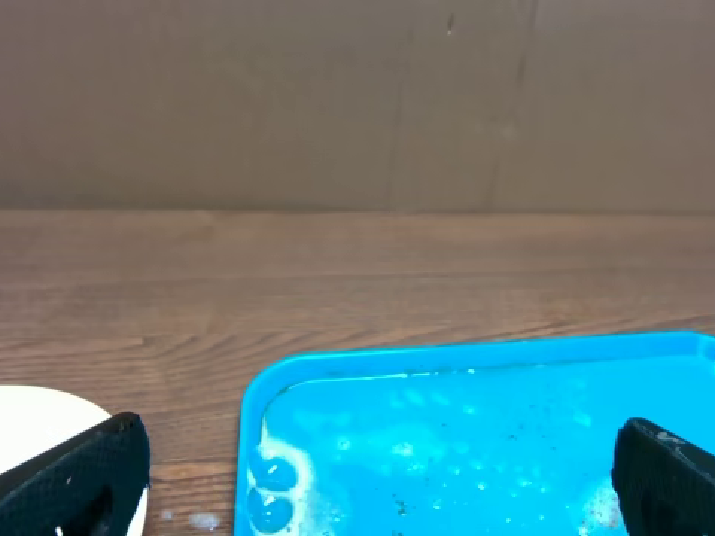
Question: Camera distance of point (557, 64) (inches)? No need to be exact.
Answer: 22 in

Question: Camera distance of point (426, 131) (inches)? No need to be exact.
Answer: 23 in

Question: Camera distance of point (277, 219) (inches)? No need to be exact.
Answer: 23 in

Question: Camera distance of point (179, 91) (inches)? No need to be exact.
Answer: 21 in

